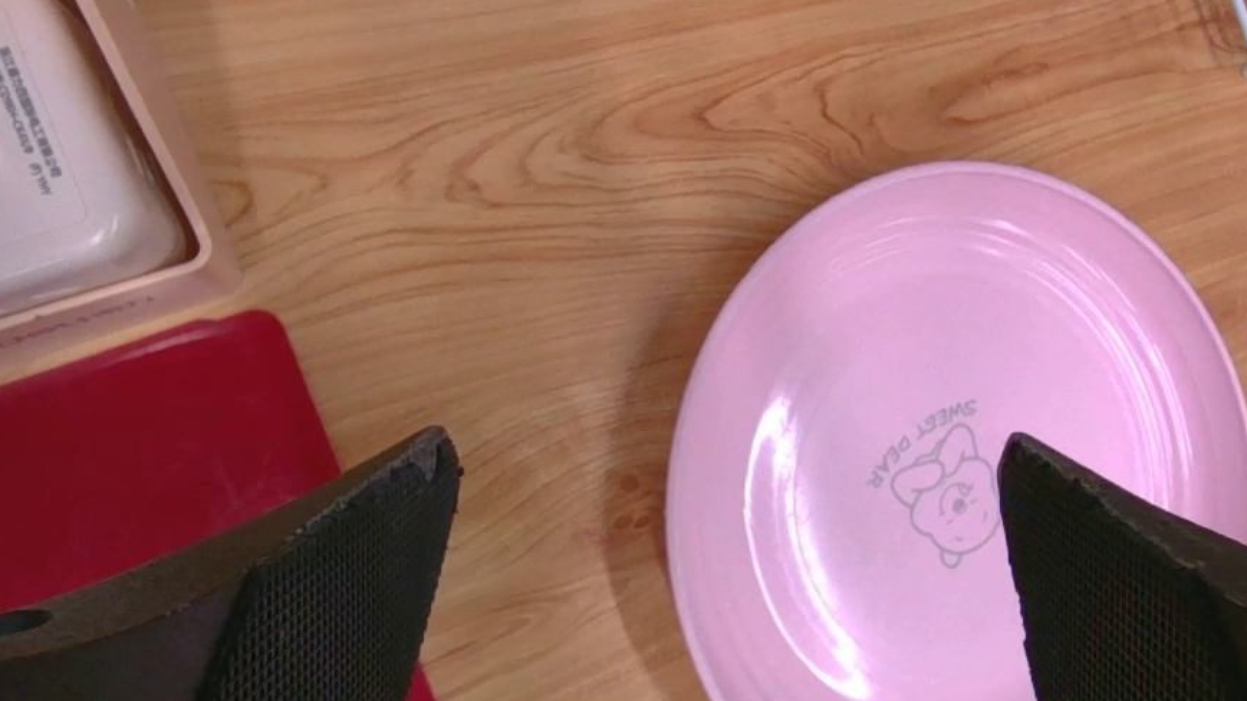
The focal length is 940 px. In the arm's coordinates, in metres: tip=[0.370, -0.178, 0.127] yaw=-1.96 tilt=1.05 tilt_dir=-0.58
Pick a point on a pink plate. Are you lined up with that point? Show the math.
Pink plate: pixel (964, 477)
Where the gripper would land if lowered vertically: (595, 460)
Offset right in the image ≈ 0.115 m
Offset up in the image ≈ -0.004 m
Image right, in the arm's axes = (cos(yaw), sin(yaw)) = (cos(-1.96), sin(-1.96)) = (-0.379, -0.925)
Image up, in the arm's axes = (-sin(yaw), cos(yaw)) = (0.925, -0.379)
Move = offset right · image right + offset up · image up = 0.115 · (-0.379, -0.925) + (-0.004) · (0.925, -0.379) = (-0.047, -0.105) m
New position = tip + move = (0.370, -0.178) + (-0.047, -0.105) = (0.323, -0.283) m
Length of the move = √((-0.047)² + (-0.105)²) = 0.115 m
Lined up (within 0.02 m)? 0.115 ≥ 0.02, so no
